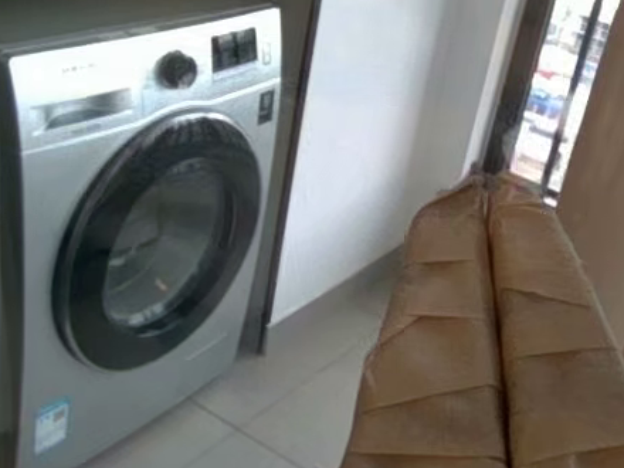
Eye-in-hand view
### What's the camera depth reading for the spot at pixel x=75, y=118?
1.33m

### Estimate, in the real 3D scene, the distance from the spot at pixel x=75, y=118 to the spot at pixel x=41, y=196.
0.12m

### Determine the distance from the spot at pixel x=84, y=223 to the spot at pixel x=53, y=185.
0.09m

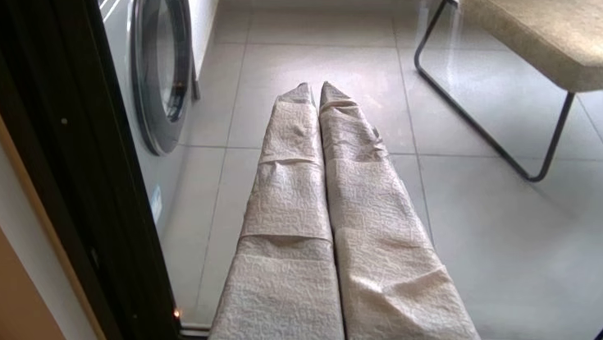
### What's the camera depth reading for the spot at pixel x=2, y=218?
0.64m

### Estimate, in the real 3D scene, the distance from the spot at pixel x=2, y=218 to the spot at pixel x=587, y=64.
1.25m

### Determine the distance from the spot at pixel x=503, y=14 to the spot at pixel x=94, y=98.
1.18m

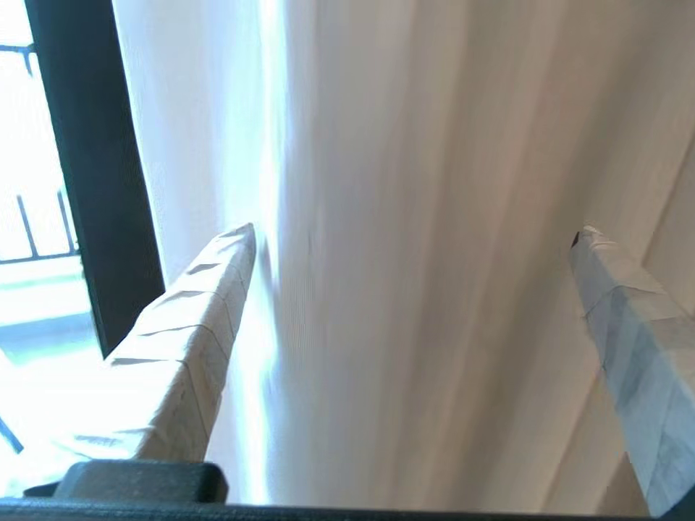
### What's the camera depth reading for the spot at pixel x=114, y=241?
0.36m

### Estimate, in the real 3D scene, the distance from the spot at pixel x=114, y=241 to the spot at pixel x=94, y=170.
0.05m

### Determine the distance from the spot at pixel x=103, y=245 to the spot at pixel x=107, y=223.
0.02m

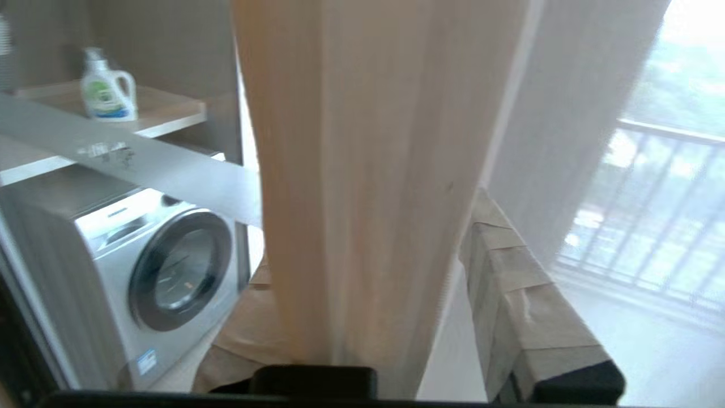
### What's the camera depth reading for the spot at pixel x=235, y=287?
1.68m

### Estimate, in the real 3D scene, the distance from the spot at pixel x=25, y=281 to the spot at pixel x=31, y=315.
0.08m

### Determine the distance from the spot at pixel x=29, y=387 to the spot at pixel x=64, y=380.
0.09m

